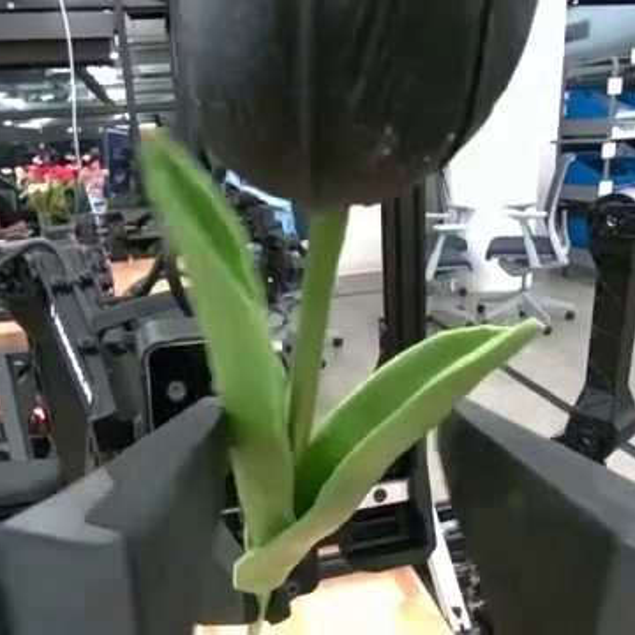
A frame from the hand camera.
how much the gripper must go left-right, up-down and front-back for touching the long leaf at column 397, row 406? Use a full sentence.
=> The end effector reaches the long leaf at column 397, row 406 with its fingertips after moving 0.9 cm to the right, 0.8 cm up and 0.8 cm back.
